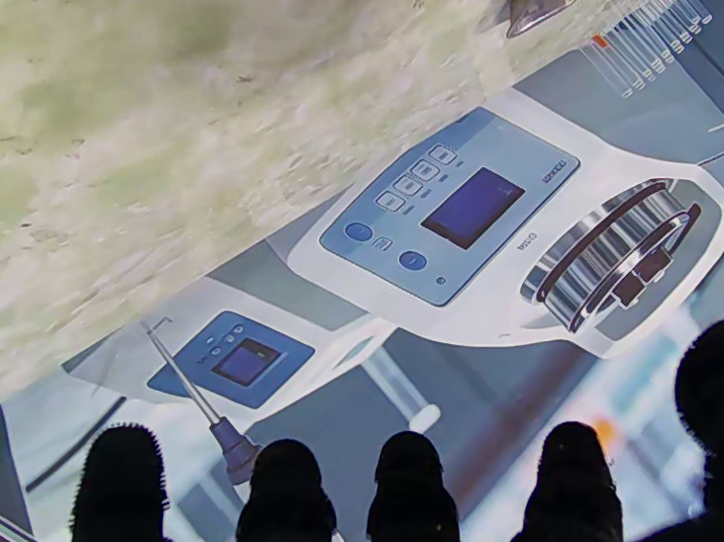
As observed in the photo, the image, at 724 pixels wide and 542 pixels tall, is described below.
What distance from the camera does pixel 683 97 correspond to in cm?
86.6

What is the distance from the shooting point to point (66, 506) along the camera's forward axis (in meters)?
0.509

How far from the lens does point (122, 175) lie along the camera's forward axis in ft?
0.946

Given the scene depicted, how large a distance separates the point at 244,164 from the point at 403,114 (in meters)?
0.204

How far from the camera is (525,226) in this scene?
2.245 feet

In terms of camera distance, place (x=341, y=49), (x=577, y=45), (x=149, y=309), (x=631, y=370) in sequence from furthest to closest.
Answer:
(x=577, y=45) > (x=631, y=370) > (x=149, y=309) > (x=341, y=49)

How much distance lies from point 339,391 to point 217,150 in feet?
1.023

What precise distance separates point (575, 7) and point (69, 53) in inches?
22.46

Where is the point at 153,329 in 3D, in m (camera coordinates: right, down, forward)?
(-0.206, 0.059, 0.555)

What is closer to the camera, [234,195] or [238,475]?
[234,195]

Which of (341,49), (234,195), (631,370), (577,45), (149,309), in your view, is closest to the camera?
(341,49)

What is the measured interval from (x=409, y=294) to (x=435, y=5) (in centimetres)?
33.0

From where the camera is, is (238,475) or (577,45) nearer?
(238,475)

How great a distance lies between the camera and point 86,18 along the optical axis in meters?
0.191

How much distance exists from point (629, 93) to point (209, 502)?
82.3cm

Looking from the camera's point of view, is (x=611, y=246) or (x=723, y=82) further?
(x=723, y=82)

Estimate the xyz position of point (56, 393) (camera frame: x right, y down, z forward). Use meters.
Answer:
(-0.288, 0.117, 0.535)

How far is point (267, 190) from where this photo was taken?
0.452 m

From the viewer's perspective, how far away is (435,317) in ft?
2.007

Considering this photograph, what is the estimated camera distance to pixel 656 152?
80.0cm

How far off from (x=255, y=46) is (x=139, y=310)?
0.309 m

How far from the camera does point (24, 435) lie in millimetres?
517

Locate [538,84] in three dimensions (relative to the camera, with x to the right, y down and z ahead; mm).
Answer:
(262, -276, 788)
